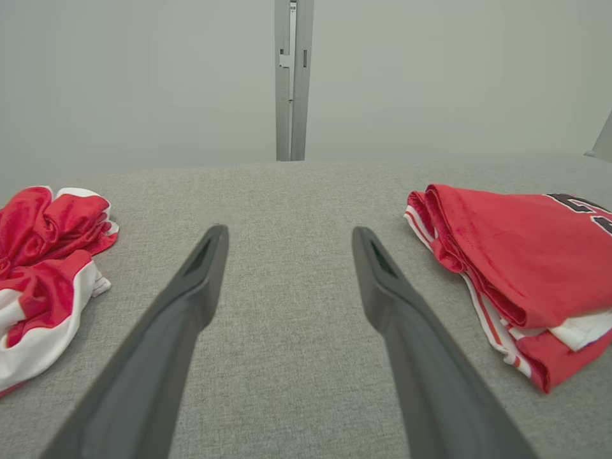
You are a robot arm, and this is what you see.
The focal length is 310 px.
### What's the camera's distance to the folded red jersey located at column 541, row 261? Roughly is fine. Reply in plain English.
The estimated depth of the folded red jersey located at column 541, row 261 from the camera is 26 cm.

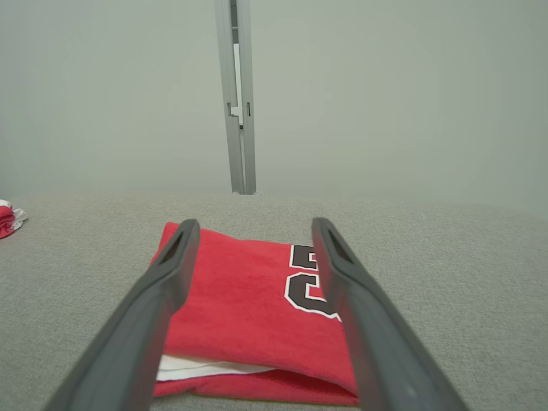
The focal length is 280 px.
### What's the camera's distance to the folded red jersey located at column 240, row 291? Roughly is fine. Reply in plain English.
The estimated depth of the folded red jersey located at column 240, row 291 from the camera is 25 cm.

